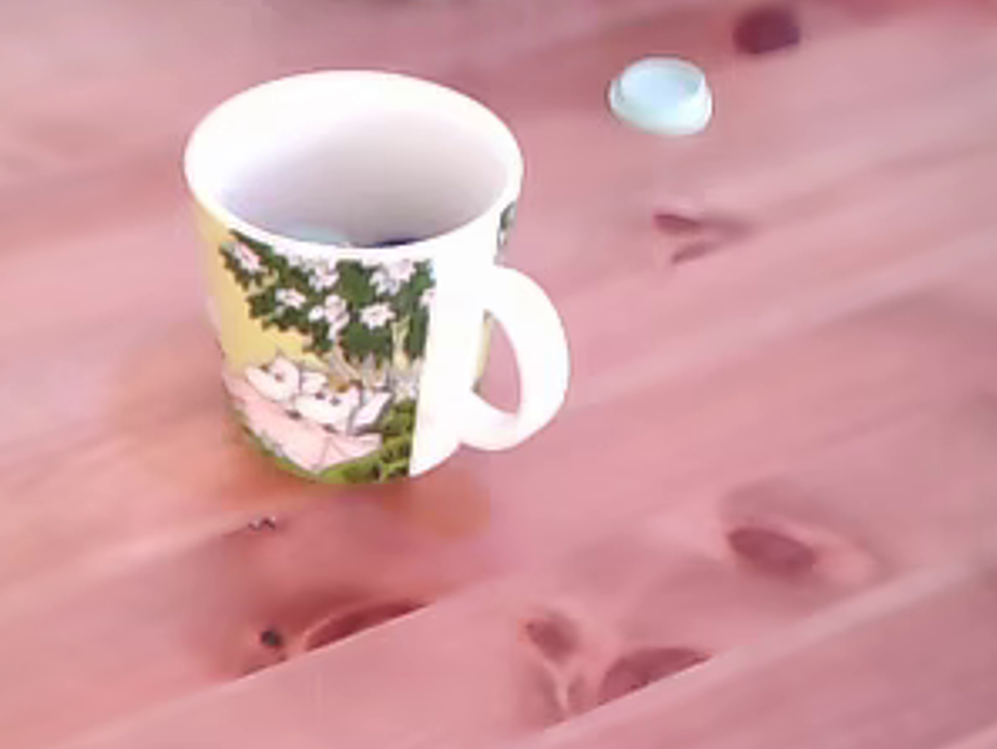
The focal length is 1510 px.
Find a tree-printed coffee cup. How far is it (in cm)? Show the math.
Pixel: (357, 193)
Edge pixels: (339, 71), (415, 470)
Apparent size = sqrt((415 - 339)^2 + (470 - 71)^2) = 406 px
Real size: about 10.7 cm
Distance from the camera = focal length * real size / apparent size = 1510 * 10.7 / 406 = 39.8 cm
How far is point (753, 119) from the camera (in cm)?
54.7
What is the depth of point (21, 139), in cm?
52.1
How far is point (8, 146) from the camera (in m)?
0.519
